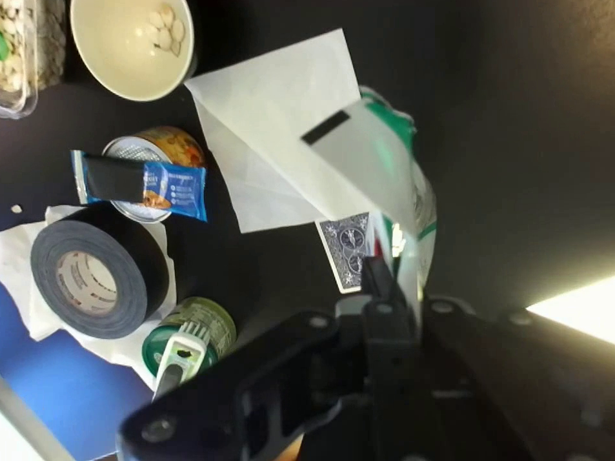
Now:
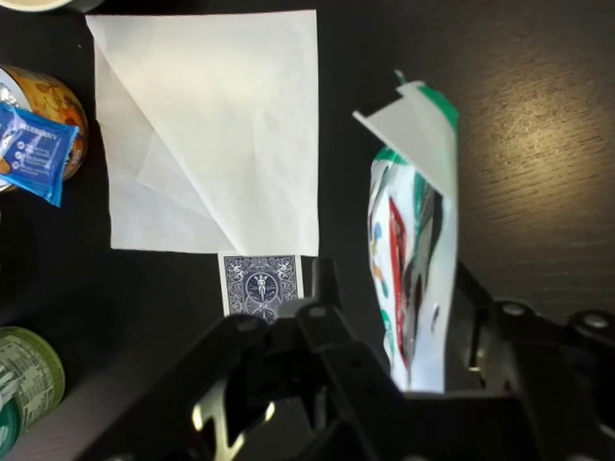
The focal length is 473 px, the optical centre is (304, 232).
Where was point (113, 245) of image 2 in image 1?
[242, 230]
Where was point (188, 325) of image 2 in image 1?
[307, 274]
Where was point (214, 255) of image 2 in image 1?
[312, 223]
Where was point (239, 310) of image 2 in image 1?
[340, 257]
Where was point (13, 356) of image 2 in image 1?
[200, 317]
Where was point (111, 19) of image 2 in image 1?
[200, 77]
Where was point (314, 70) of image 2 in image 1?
[350, 73]
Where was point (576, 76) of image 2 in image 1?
[562, 21]
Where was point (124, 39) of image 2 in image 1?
[212, 88]
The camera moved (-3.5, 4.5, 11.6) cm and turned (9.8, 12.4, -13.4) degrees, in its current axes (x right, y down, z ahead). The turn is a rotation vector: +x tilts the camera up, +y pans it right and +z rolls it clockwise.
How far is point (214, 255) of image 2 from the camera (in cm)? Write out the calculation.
In image 1: (312, 223)
Lens distortion: small
Corrected for the turn = (312, 223) rotated by (-9.8, -12.4, 13.4) degrees = (201, 295)
Shift in y = 295 − 255 = 40 px
Pixels from centre = 295 − 232 = 63 px
Depth = (focal length × move down − pixels from centre × move ahead) ÷ shift = (473 × 4.5 − 63 × 11.6) ÷ 40 = (2128.5 − 730.8) ÷ 40 = 1397.7 ÷ 40 = 34.9 cm
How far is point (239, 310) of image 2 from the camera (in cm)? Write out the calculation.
In image 1: (340, 257)
Lens distortion: small
Corrected for the turn = (340, 257) rotated by (-9.8, -12.4, 13.4) degrees = (221, 336)
Shift in y = 336 − 310 = 26 px
Pixels from centre = 336 − 232 = 104 px
Depth = (focal length × move down − pixels from centre × move ahead) ÷ shift = (473 × 4.5 − 104 × 11.6) ÷ 26 = (2128.5 − 1206.4) ÷ 26 = 922.1 ÷ 26 = 35.5 cm
